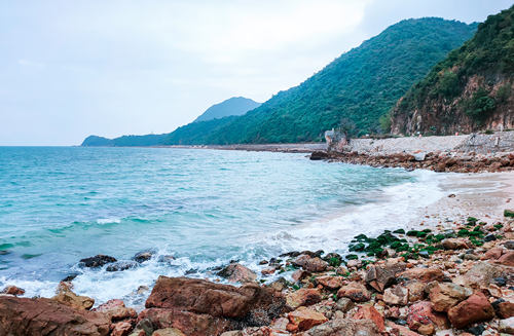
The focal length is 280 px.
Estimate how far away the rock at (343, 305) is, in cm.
395.9
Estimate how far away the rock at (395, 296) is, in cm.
390.0
